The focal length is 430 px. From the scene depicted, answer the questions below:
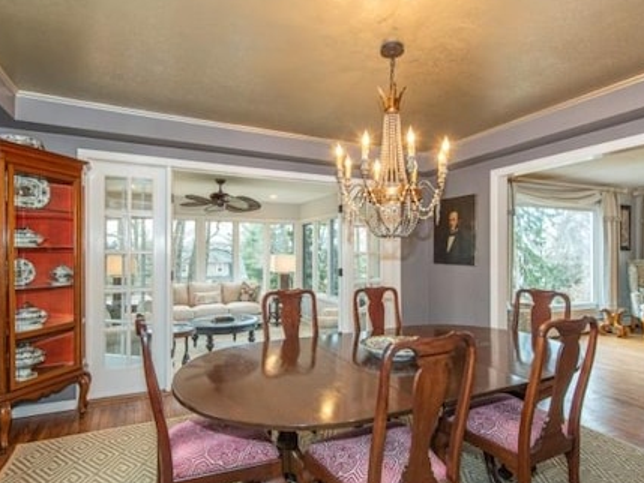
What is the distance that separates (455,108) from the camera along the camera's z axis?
10.9ft

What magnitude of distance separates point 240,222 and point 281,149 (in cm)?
420

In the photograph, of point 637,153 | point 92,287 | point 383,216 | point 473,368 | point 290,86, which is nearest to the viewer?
point 473,368

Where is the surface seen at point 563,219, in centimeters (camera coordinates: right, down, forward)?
(381, -34, 668)

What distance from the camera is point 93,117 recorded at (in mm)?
3254

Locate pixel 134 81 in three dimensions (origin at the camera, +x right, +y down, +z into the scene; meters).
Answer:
(-1.24, -1.06, 2.85)

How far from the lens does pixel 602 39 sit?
7.45 ft

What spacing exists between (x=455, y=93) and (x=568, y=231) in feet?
15.7

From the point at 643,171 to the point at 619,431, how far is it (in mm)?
4254

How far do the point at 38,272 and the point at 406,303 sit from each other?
11.7 feet

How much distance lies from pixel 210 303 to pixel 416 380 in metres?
6.08

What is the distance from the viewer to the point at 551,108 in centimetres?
332

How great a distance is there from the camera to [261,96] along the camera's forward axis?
3.09 metres

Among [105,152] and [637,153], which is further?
[637,153]

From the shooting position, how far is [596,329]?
179cm

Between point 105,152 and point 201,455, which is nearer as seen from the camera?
point 201,455

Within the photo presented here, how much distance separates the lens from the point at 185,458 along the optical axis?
1.65m

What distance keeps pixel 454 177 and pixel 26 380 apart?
4.18 meters

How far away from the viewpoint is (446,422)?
6.43 feet

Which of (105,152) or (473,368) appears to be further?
(105,152)

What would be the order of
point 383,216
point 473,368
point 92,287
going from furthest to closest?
point 92,287 > point 383,216 > point 473,368

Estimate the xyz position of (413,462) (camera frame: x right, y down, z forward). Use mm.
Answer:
(314, 759, 1440)

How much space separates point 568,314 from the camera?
261 centimetres
